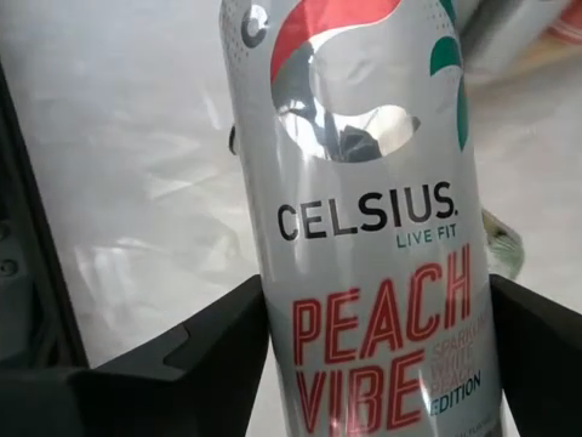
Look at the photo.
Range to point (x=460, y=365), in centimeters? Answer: 8
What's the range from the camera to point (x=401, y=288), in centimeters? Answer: 7
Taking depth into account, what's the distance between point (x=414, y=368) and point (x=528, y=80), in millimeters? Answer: 258
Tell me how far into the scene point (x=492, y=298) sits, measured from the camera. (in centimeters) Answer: 9
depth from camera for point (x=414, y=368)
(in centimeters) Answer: 7
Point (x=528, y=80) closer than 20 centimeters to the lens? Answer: Nope.
